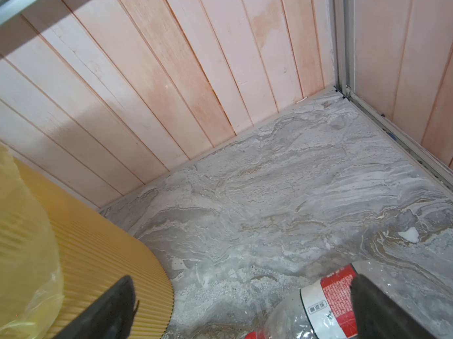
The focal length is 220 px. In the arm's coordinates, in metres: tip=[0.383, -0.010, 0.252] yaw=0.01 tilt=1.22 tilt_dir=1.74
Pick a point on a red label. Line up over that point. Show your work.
Red label: pixel (313, 317)
Spot straight below the gripper: (316, 337)
Offset right in the image ≈ 0.000 m
Offset up in the image ≈ 0.015 m
Image right, in the arm's axes = (cos(yaw), sin(yaw)) = (cos(0.01), sin(0.01)) = (1.000, 0.010)
Image up, in the arm's axes = (-sin(yaw), cos(yaw)) = (-0.010, 1.000)
Move = offset right × image right + offset up × image up = 0.000 × (1.000, 0.010) + 0.015 × (-0.010, 1.000) = (0.000, 0.015) m
Goal = tip + move = (0.383, -0.010) + (0.000, 0.015) = (0.383, 0.005) m
Length of the move = √(0.000² + 0.015²) = 0.015 m
Lined up already (within 0.02 m)? 0.015 < 0.02, so yes
